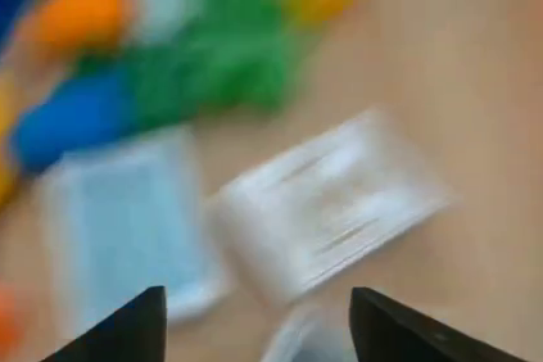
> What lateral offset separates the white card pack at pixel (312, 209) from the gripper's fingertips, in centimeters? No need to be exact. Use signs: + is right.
4
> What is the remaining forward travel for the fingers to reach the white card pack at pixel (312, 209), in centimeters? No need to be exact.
11
